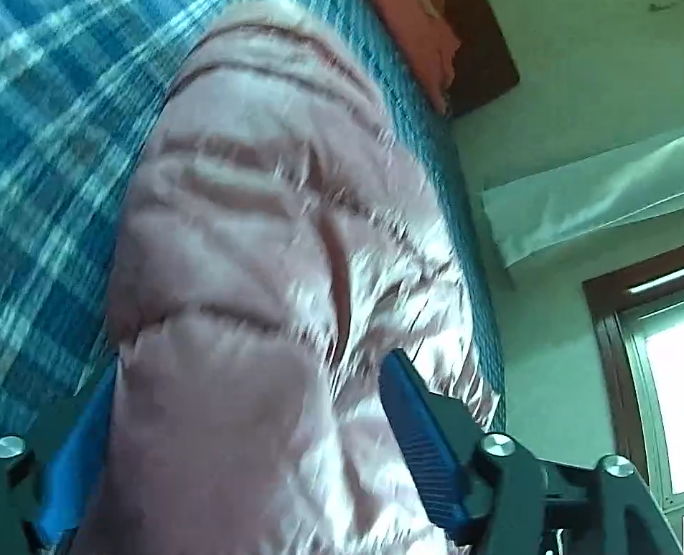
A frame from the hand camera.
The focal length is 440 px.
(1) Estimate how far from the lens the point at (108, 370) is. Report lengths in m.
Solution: I'd estimate 0.096 m.
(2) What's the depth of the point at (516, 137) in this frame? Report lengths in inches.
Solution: About 67.3 in.
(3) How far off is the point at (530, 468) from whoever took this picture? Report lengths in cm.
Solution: It's 7.5 cm away.
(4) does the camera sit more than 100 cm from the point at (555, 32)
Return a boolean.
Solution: True
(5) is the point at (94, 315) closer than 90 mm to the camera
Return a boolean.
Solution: False
